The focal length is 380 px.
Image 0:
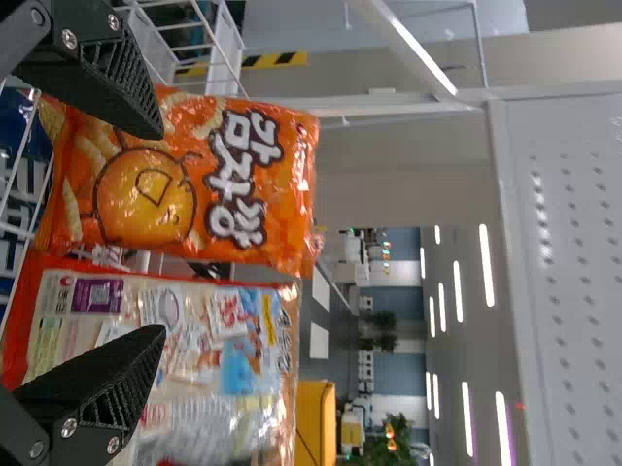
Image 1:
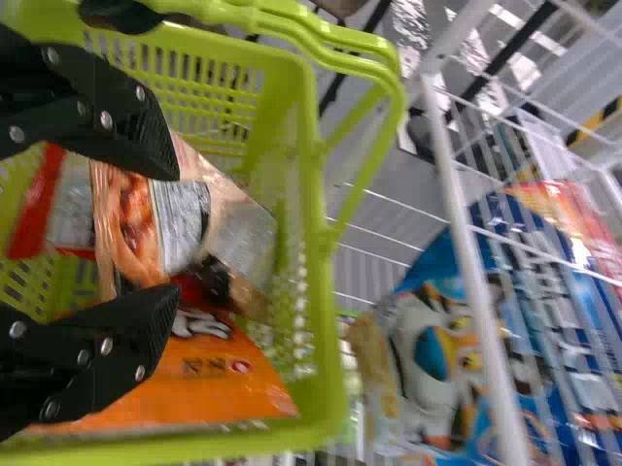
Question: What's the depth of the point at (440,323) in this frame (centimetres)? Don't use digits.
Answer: Thirty-nine centimetres.

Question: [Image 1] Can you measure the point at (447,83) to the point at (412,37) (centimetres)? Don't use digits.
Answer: Forty-nine centimetres.

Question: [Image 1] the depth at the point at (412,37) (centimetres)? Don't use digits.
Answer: Two hundred ninety-seven centimetres.

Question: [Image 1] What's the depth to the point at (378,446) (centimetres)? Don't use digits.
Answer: Forty-two centimetres.

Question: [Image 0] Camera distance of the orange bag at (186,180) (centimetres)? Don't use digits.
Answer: Thirty centimetres.

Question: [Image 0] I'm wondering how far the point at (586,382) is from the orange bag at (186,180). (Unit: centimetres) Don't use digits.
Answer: Thirty-four centimetres.

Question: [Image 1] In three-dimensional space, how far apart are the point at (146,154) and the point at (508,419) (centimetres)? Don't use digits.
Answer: Twenty centimetres.

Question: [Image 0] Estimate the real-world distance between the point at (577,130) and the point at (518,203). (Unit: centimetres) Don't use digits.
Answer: Nine centimetres.

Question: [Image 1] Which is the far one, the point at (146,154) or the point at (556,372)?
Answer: The point at (556,372).

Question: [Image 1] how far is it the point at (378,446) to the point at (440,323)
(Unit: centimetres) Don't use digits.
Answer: Sixteen centimetres.

